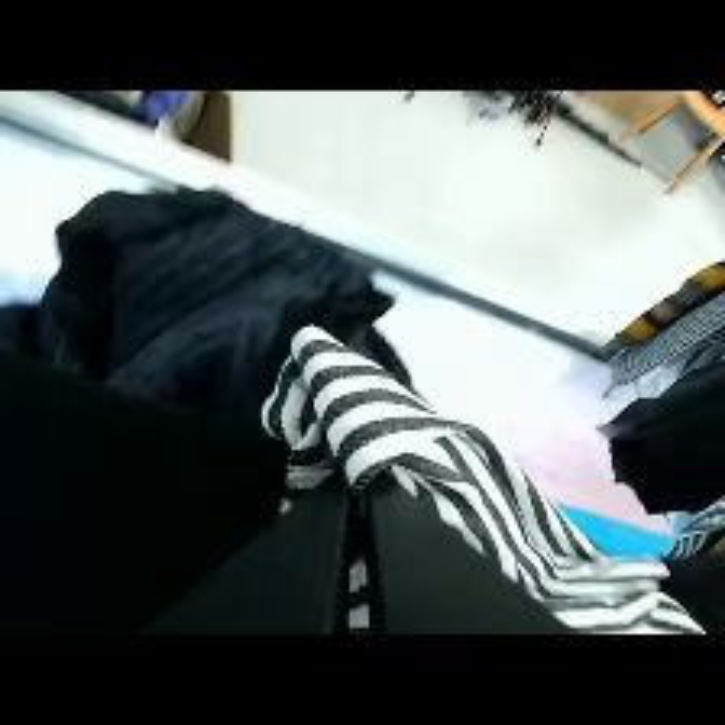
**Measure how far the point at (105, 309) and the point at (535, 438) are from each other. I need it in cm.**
59.4cm

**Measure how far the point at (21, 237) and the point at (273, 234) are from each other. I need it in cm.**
23.9cm

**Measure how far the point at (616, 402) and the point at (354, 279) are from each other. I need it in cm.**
64.6cm

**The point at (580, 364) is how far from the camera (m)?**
1.167m

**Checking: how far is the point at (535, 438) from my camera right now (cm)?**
99.9cm

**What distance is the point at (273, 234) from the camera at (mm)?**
646mm

